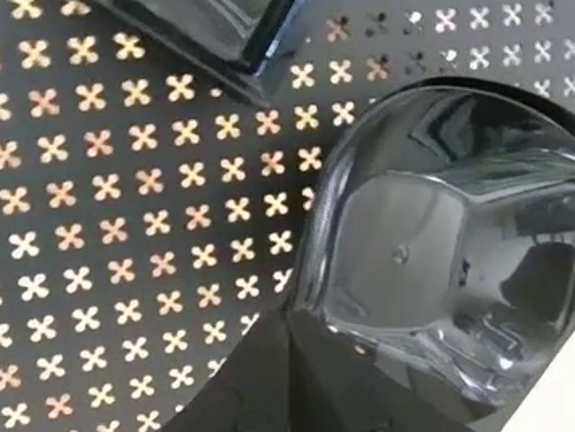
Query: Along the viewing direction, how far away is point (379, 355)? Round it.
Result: 0.14 metres.
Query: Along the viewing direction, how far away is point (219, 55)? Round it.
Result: 0.12 metres.
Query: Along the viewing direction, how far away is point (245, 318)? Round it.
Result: 0.15 metres.
